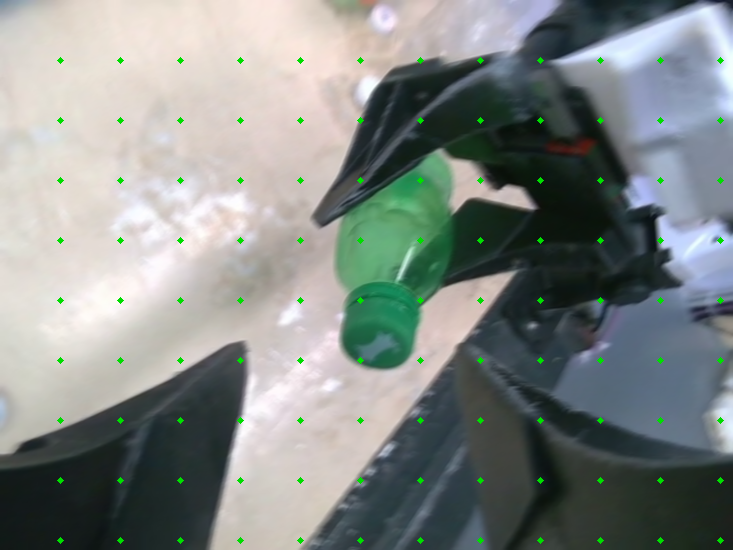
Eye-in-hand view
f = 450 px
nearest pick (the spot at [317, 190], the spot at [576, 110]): The spot at [576, 110]
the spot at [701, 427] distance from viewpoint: 660 mm
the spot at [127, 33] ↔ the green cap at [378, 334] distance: 341 mm
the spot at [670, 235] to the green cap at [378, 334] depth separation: 233 mm
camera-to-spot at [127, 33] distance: 348 mm
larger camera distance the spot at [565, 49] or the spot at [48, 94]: The spot at [48, 94]
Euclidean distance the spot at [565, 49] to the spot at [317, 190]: 258 mm
